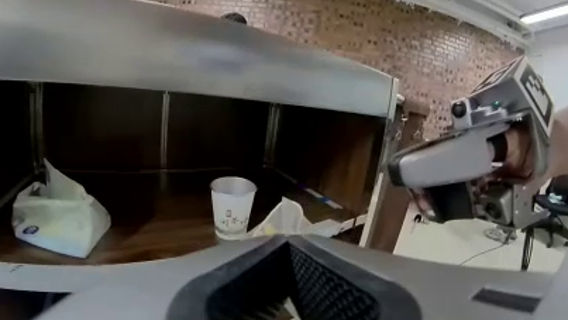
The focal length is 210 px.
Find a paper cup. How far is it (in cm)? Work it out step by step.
Position in the image: (233, 207)
Opposite edges: (213, 207), (251, 207)
Size in the image = 251 − 213 = 38 px
True size ≈ 5.9 cm
Distance = focal length × true size / size in the image = 210 × 5.9 / 38 = 32.6 cm
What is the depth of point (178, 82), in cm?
17.8
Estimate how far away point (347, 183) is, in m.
0.481
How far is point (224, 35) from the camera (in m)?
0.190
